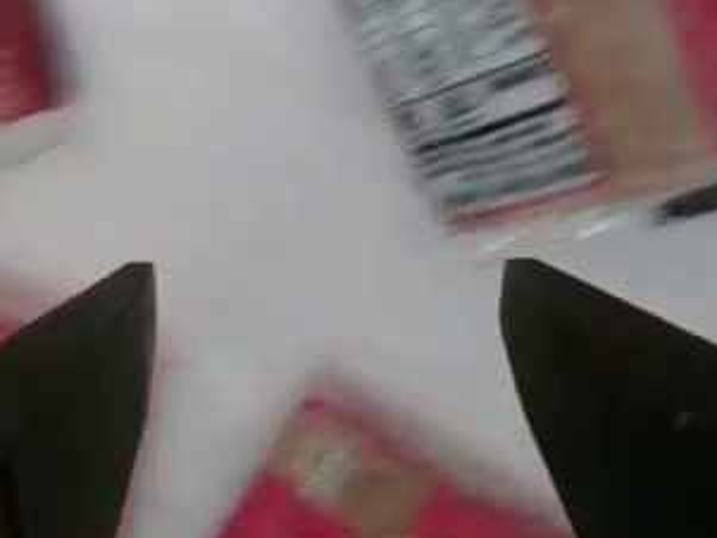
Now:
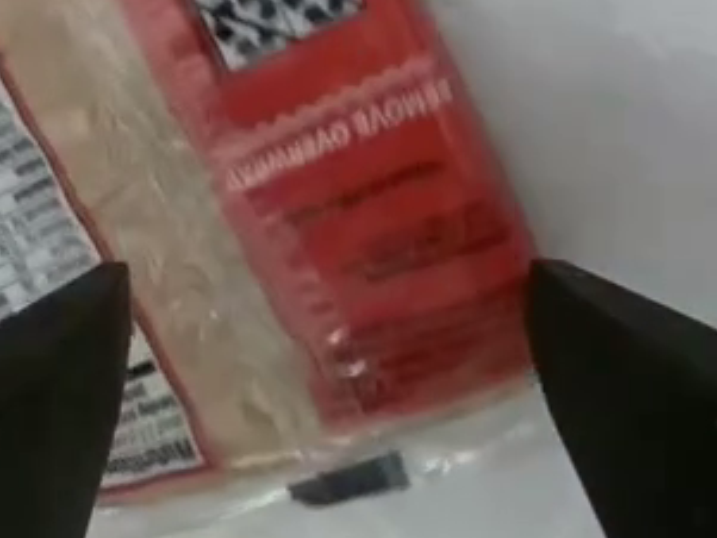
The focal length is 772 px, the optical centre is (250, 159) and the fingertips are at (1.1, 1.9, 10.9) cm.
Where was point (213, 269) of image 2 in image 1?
[636, 20]
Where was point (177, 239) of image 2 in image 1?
out of view
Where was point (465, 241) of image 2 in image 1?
out of view
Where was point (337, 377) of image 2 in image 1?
out of view
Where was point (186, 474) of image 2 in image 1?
[573, 193]
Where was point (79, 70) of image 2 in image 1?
out of view
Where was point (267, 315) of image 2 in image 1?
[677, 57]
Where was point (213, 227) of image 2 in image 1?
out of view
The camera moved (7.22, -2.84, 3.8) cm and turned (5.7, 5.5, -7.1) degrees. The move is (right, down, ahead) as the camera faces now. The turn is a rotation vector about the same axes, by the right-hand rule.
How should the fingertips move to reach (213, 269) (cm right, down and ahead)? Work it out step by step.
Same point in image 1: (636, 20)
Lens distortion: small
With the camera's turn undone = (636, 20) rotated by (-5.7, -5.5, 7.1) degrees = (553, 144)
Disparity in x = 553 - 213 = 340 px
Pixels from centre = 553 - 250 = 303 px
Depth = (focal length · move right - pixels from centre · move ahead) / disparity = (772 · 7.22 - 303 · 3.8) / 340 = (5573.84 - 1151.4) / 340 = 4422.44 / 340 = 13.0 cm
Right of the camera = (x - centre x) · depth / focal length = (213 - 250) · 13.0 / 772 = -0.6 cm
Down from the camera = (y - centre y) · depth / focal length = (269 - 159) · 13.0 / 772 = 1.9 cm
Offset = (right, down, depth) - fingertips = (-0.6, 1.9, 13.0) - (1.1, 1.9, 10.9) = (-1.7, 0.0, 2.1) cm
Between the fingers? no
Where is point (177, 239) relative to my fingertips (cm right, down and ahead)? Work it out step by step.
Same point in image 1: out of view, so can't triangulate
Depth ≈ 12.5 cm
Right of the camera = (x - centre x) · depth / focal length = (177 - 250) · 12.5 / 772 = -1.2 cm
Down from the camera = (y - centre y) · depth / focal length = (239 - 159) · 12.5 / 772 = 1.3 cm
Offset = (right, down, depth) - fingertips = (-1.2, 1.3, 12.5) - (1.1, 1.9, 10.9) = (-2.3, -0.6, 1.6) cm
Between the fingers? no
